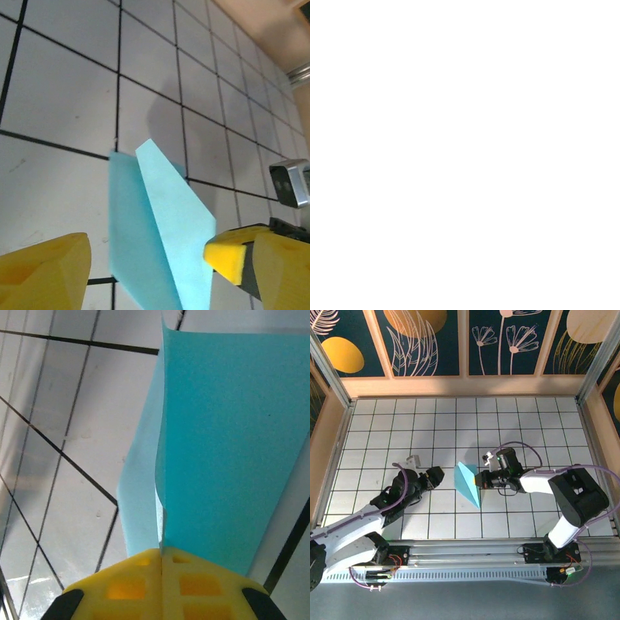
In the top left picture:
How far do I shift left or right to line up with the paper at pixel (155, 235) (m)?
0.014 metres to the left

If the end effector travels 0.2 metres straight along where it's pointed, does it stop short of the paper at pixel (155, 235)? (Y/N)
N

